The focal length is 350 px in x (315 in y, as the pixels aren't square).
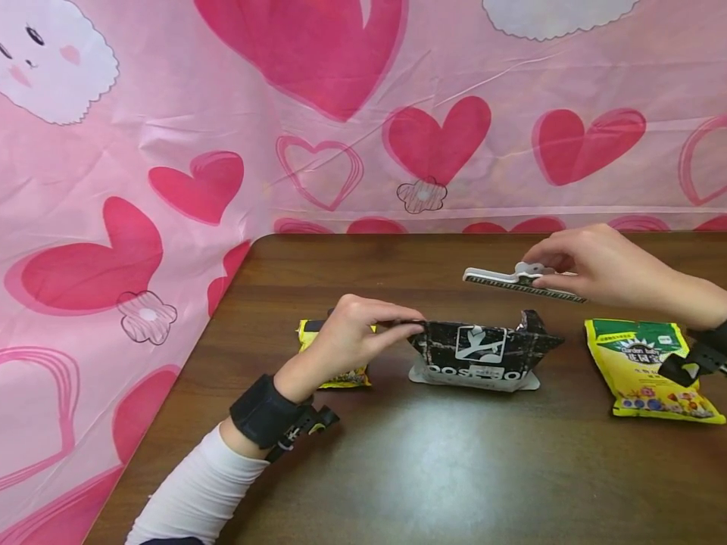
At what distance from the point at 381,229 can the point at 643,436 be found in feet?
1.715

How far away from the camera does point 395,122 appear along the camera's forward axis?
502 mm

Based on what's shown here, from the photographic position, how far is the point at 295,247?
0.724 meters

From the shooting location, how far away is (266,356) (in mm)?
559

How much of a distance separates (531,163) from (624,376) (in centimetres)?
36.2

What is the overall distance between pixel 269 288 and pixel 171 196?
21.7cm

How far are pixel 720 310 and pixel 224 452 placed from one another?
0.442 m

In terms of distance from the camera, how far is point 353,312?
349 millimetres

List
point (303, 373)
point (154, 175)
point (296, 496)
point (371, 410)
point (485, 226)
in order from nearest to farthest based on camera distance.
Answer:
point (303, 373)
point (296, 496)
point (371, 410)
point (154, 175)
point (485, 226)

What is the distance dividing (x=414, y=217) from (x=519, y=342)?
35.4 centimetres

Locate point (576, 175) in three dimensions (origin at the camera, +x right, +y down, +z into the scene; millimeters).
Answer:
(344, -175, 544)

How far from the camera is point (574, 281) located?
1.076ft

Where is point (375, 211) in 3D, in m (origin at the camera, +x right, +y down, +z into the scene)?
(0.024, -0.124, 0.650)

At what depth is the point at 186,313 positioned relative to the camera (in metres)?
0.549

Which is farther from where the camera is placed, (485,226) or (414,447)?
(485,226)

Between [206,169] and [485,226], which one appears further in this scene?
[485,226]

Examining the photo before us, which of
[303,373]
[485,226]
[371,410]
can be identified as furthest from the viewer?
[485,226]

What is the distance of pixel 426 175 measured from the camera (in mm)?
569

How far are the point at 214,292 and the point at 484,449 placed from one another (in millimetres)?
489

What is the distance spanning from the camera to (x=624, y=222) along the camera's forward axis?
1.941 ft

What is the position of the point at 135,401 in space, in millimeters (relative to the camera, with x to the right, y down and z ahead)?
(-284, 179, 473)

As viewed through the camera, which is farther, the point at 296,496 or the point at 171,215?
the point at 171,215

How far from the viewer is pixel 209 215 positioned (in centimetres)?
61.7
